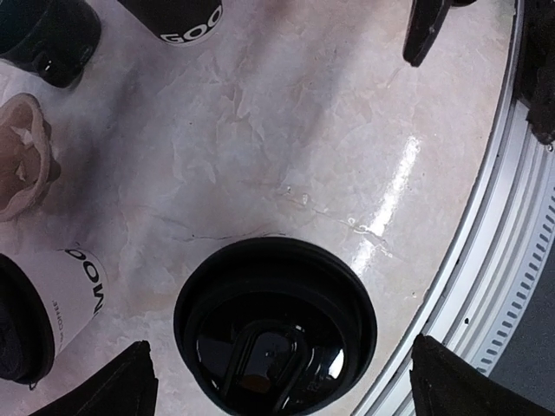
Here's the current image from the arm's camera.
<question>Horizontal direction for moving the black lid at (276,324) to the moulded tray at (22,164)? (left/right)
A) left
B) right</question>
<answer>A)</answer>
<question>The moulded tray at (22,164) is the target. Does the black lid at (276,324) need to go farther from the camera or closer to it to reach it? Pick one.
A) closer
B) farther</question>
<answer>B)</answer>
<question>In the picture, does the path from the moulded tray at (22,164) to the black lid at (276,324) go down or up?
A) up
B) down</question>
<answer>B)</answer>
